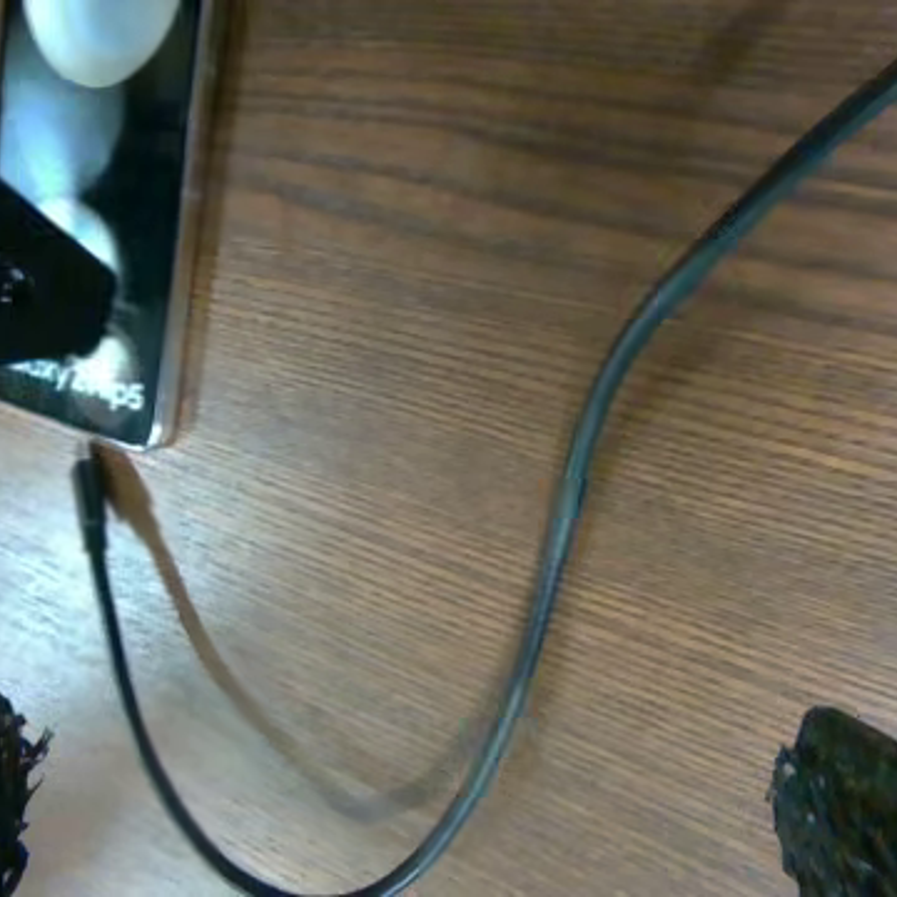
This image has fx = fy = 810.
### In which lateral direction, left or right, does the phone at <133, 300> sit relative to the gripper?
Left!

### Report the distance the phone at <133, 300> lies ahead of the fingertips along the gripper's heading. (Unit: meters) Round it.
0.13 meters ahead.

